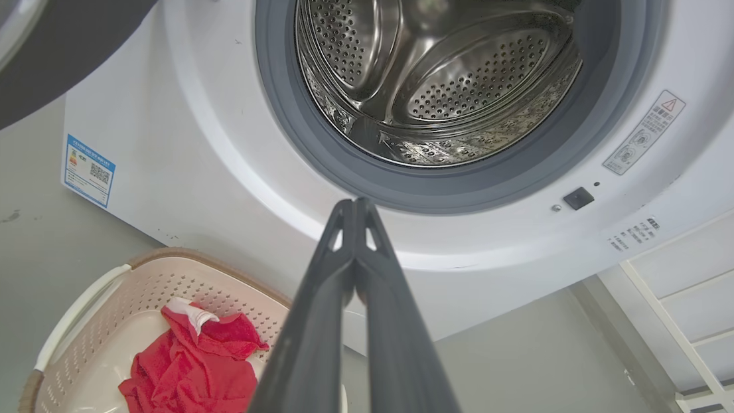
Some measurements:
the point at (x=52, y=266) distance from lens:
42.9 centimeters.
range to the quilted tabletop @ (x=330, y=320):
Not in this picture.
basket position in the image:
(x=136, y=270)
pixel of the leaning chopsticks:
Leaning chopsticks not found.
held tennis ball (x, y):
No held tennis ball in this image.
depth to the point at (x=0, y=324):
36.6 centimeters.
